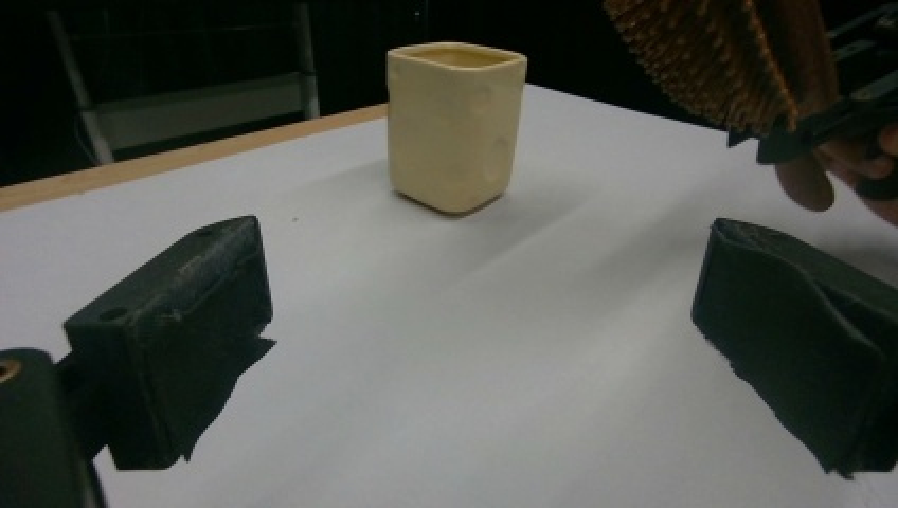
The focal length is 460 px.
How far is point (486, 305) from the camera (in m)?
0.270
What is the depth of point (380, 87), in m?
2.504
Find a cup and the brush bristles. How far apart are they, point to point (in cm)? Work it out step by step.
Cup: at (456, 119), depth ≈ 30.6 cm
Brush bristles: at (723, 51), depth ≈ 18.7 cm
Gap across the image ≈ 10.8 cm
Depth gap = 30.6 - 18.7 = 11.9 cm
Straight-line distance = √(gap across the image² + depth gap²) = √(10.8² + 11.9²) = 16.1 cm
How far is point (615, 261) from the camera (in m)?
0.317
